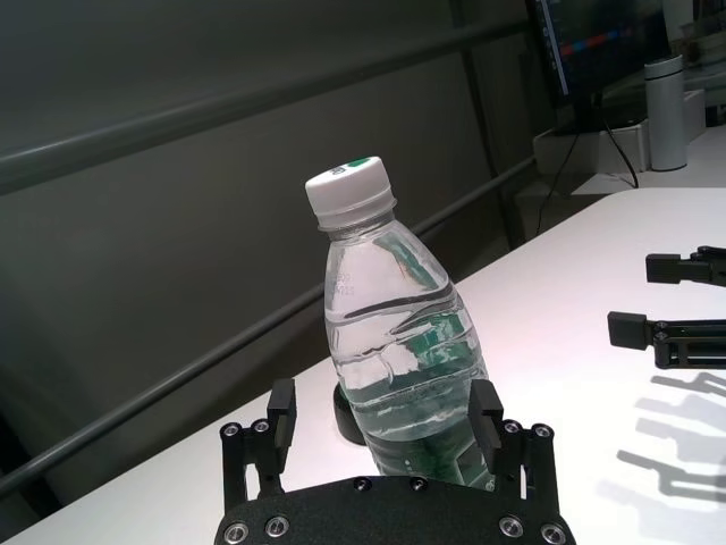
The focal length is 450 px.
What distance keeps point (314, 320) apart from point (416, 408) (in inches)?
31.78

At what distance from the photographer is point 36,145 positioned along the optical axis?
1.788 ft

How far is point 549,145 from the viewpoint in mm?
1108

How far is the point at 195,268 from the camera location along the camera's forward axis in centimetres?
81.4

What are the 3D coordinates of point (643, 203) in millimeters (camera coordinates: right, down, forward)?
(395, -94, 612)

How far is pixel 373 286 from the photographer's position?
17.4 cm

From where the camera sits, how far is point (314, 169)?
931mm

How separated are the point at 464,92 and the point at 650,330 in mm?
1079

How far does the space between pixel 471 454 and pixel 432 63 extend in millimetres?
1082

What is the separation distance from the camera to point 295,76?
0.821 m

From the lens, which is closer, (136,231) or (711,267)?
(711,267)

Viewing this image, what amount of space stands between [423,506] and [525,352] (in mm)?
328

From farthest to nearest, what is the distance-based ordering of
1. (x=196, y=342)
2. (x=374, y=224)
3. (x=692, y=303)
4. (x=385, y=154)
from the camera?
(x=385, y=154) → (x=196, y=342) → (x=692, y=303) → (x=374, y=224)

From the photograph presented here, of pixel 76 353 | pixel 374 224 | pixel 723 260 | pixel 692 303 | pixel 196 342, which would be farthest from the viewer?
pixel 196 342

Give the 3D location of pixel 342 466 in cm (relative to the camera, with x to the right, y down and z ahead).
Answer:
(-1.4, 15.1, 34.4)

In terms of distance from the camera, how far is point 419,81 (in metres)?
1.069

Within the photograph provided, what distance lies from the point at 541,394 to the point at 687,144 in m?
1.002

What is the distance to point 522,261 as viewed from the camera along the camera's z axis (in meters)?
0.572

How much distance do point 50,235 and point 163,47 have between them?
0.348 meters

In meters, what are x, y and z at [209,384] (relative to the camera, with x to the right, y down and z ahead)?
(-0.289, 0.216, 0.853)

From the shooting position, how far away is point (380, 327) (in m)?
0.175

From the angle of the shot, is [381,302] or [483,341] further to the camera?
[483,341]

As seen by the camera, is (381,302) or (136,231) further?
(136,231)
